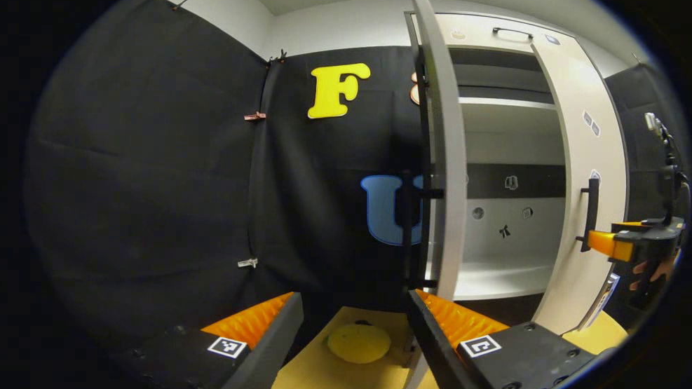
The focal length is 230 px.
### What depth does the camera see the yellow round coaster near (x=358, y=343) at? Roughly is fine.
55 centimeters from the camera.

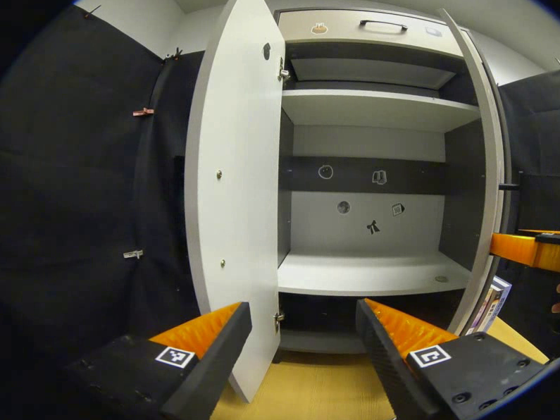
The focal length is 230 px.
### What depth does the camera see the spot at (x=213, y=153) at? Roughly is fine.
20 centimeters from the camera.

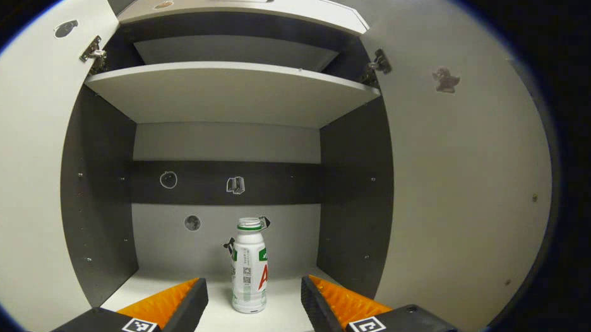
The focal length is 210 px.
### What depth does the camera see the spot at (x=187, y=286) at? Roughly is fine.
11 centimeters from the camera.

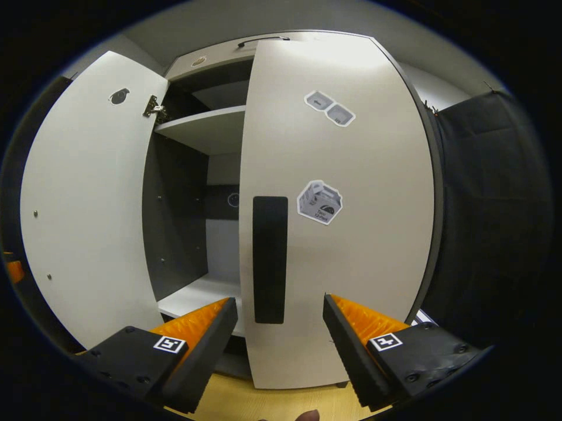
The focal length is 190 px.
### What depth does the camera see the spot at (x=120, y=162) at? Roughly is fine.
21 centimeters from the camera.

